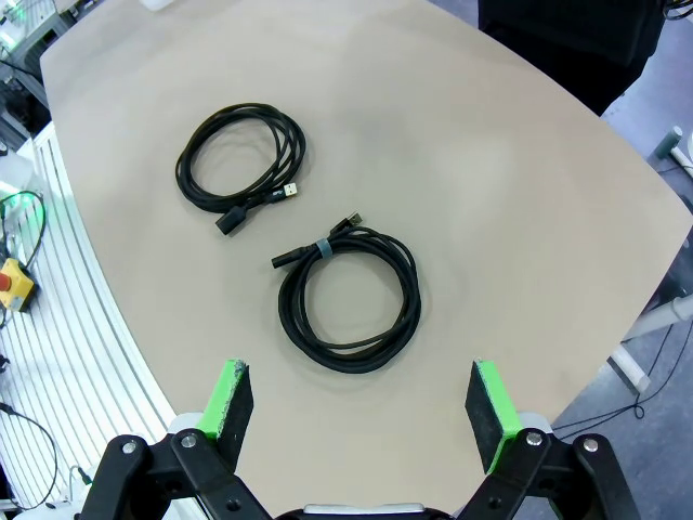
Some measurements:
In the comparison between the spot at pixel (665, 172) and the spot at pixel (381, 281), the closer to the camera is the spot at pixel (381, 281).
Between the spot at pixel (636, 125) and the spot at pixel (572, 239), the nearer to the camera turns out to be the spot at pixel (572, 239).
Seen from the camera, the spot at pixel (631, 193) lies at a depth of 36.5 centimetres.
The spot at pixel (336, 499) lies at roughly 31.0 centimetres from the camera.
